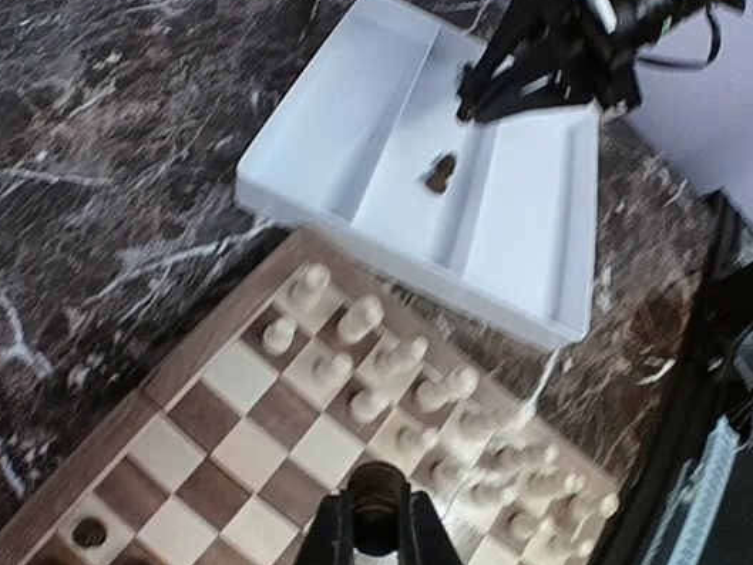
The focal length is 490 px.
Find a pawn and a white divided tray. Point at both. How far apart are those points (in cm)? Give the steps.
Pawn: pixel (281, 330), depth ≈ 26.3 cm
White divided tray: pixel (501, 245), depth ≈ 37.6 cm
Offset in the image plane ≈ 16.1 cm
Depth offset = 37.6 - 26.3 = 11.3 cm
Total distance = sqrt(offset in the image plane^2 + depth offset^2) = sqrt(16.1^2 + 11.3^2) = 19.7 cm
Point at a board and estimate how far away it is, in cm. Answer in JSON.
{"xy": [201, 480], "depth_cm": 21.9}
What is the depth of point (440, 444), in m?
0.267
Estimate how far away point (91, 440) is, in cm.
20.9
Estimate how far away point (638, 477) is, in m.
0.323
